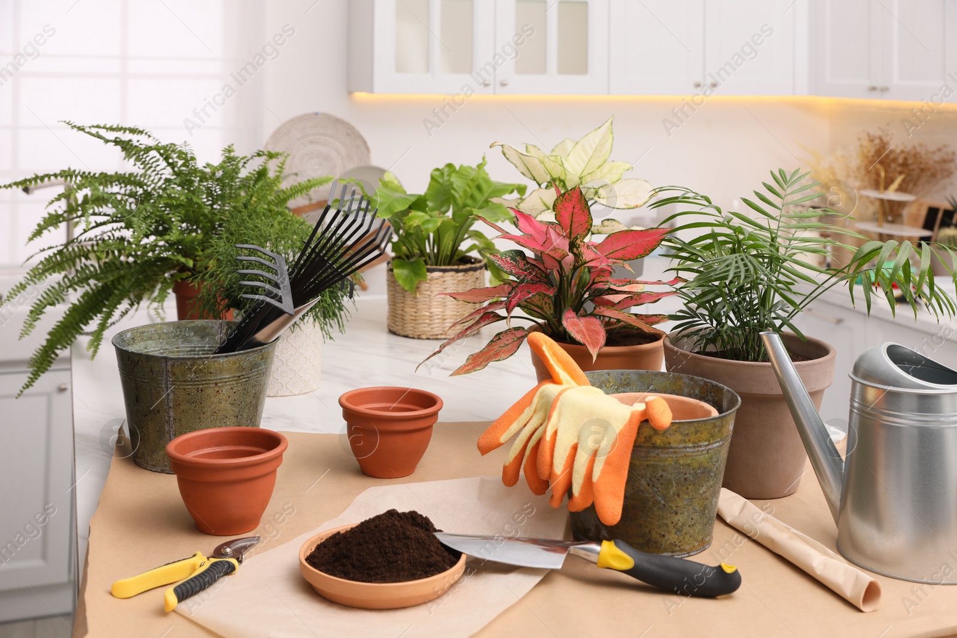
<question>Give an estimate of the overall length of the gardening trowel.
A. 7.2 inches
B. 11.6 inches
C. 4.4 inches
D. 2.7 inches</question>
<answer>B.</answer>
<question>Give an estimate of the overall length of the terracotta saucer.
A. 5.3 inches
B. 2.0 inches
C. 8.6 inches
D. 3.3 inches</question>
<answer>A.</answer>
<question>Give an estimate of the overall length of the weathered green metal pot at [667, 468].
A. 3.5 inches
B. 7.1 inches
C. 1.8 inches</question>
<answer>B.</answer>
<question>Determine whether the pair of gardening glove is narrower than 6.7 inches.
A. No
B. Yes</question>
<answer>B.</answer>
<question>How far is the weathered green metal pot at [667, 468] to the gardening trowel at [602, 558]?
A. 6.9 inches
B. 10.9 inches
C. 4.3 inches</question>
<answer>C.</answer>
<question>Compute the depth of the weathered green metal pot at [667, 468] in camera coordinates.
A. 47.0 inches
B. 26.3 inches
C. 14.8 inches</question>
<answer>A.</answer>
